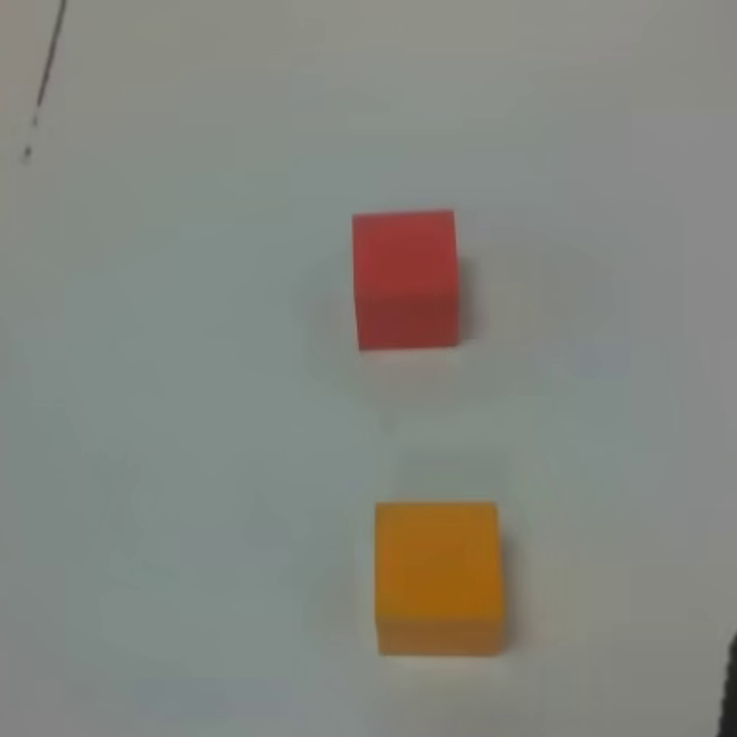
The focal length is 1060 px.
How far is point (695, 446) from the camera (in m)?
0.392
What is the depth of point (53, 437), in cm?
42.2
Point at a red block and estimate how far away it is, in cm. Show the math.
Pixel: (407, 269)
Endpoints: (403, 212), (409, 346)
Span in the image = sqrt((409 - 403)^2 + (346 - 212)^2) = 134 px
Physical span: about 5.2 cm
Distance = focal length * physical span / span in the image = 1060 * 5.2 / 134 = 41.1 cm
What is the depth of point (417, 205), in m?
0.472
